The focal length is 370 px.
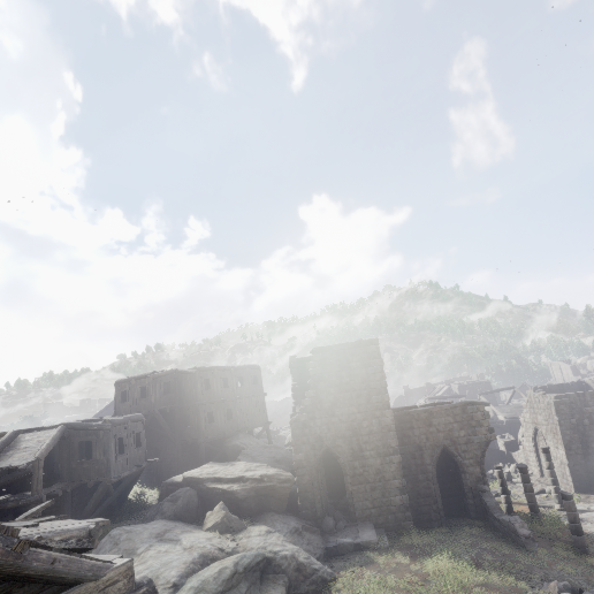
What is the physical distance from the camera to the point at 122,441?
2253 centimetres

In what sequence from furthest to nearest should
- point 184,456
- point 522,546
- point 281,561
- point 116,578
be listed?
point 184,456, point 522,546, point 281,561, point 116,578

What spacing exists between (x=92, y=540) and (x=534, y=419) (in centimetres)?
3459

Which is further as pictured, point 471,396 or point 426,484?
point 471,396

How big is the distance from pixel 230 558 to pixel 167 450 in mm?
19799

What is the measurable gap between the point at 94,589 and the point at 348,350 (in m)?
18.0

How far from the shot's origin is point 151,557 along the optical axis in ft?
47.5

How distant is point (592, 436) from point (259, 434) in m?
27.9

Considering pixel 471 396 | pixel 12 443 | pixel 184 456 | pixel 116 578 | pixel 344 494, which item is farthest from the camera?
pixel 471 396

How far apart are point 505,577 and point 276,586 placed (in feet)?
28.3

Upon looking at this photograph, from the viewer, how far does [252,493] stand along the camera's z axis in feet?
64.6

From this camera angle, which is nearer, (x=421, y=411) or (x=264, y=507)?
(x=264, y=507)

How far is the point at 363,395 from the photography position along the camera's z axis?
2172 cm

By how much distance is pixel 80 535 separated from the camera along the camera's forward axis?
1006 centimetres

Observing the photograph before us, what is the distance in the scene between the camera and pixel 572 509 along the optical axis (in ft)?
56.8

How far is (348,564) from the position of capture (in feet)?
54.1

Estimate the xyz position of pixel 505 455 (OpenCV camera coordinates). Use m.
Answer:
(20.94, 15.94, 35.75)

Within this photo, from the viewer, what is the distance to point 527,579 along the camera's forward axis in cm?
1412

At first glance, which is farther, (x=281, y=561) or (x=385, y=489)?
(x=385, y=489)

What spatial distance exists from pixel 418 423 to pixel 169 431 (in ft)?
64.7

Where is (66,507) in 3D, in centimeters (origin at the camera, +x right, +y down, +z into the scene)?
(-1181, 1093, 2013)

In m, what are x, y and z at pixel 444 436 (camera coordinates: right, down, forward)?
(8.95, 8.49, 21.73)

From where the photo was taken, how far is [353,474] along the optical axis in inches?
818
